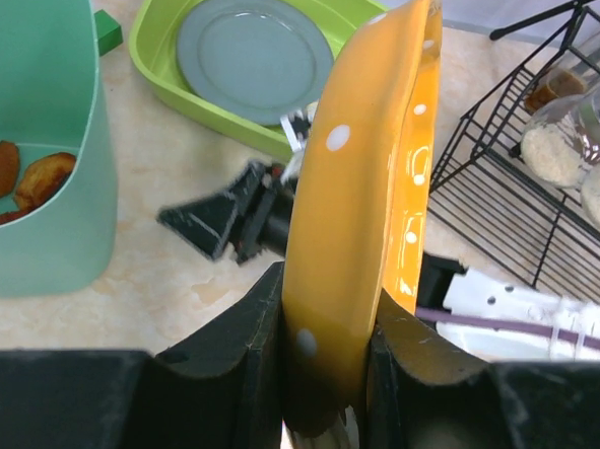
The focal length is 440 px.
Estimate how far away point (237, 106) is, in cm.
57.6
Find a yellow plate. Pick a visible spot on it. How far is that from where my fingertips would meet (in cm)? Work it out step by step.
Where the fingertips would meet: pixel (319, 277), depth ≈ 14.9 cm
Yellow plate: pixel (358, 212), depth ≈ 9.7 cm
Ahead = object depth - fingertip depth = 9.7 - 14.9 = -5.2 cm
Right of the fingertips ≈ 0.9 cm
Down from the fingertips ≈ -2.1 cm
Total distance = √(ahead² + right² + down²) = √((-5.2)² + 0.9² + (-2.1)²) = 5.7 cm
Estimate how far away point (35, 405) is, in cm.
3.1
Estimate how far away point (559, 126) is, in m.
0.482
